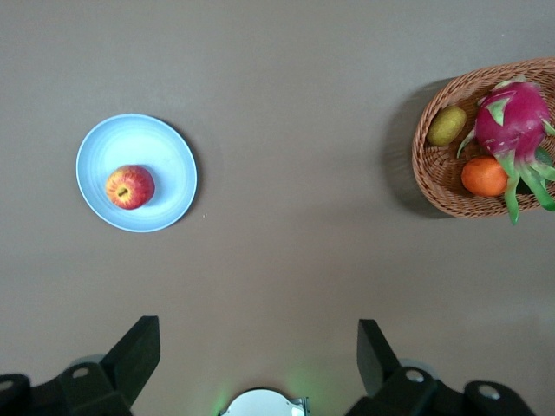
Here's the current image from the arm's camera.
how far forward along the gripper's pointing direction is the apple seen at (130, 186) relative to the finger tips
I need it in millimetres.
369 millimetres in the pointing direction.
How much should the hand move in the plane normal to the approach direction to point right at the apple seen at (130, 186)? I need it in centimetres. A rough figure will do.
In gripper coordinates, pointing the fingers straight at the apple seen at (130, 186) calls for a shift of 23 centimetres left and 7 centimetres up.
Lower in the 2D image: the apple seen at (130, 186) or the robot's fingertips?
In the 2D image, the robot's fingertips appear lower than the apple seen at (130, 186).
